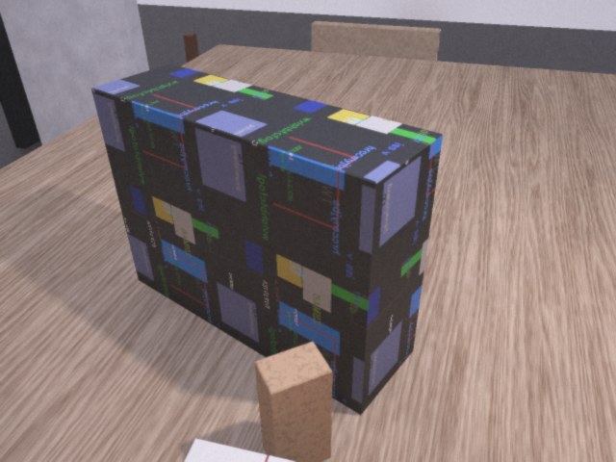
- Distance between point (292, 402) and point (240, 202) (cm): 12.7
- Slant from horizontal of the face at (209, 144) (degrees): 90
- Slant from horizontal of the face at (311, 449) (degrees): 90
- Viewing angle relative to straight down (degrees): 56
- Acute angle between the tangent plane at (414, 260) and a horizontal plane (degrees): 90
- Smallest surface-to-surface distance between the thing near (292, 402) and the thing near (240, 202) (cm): 2.6
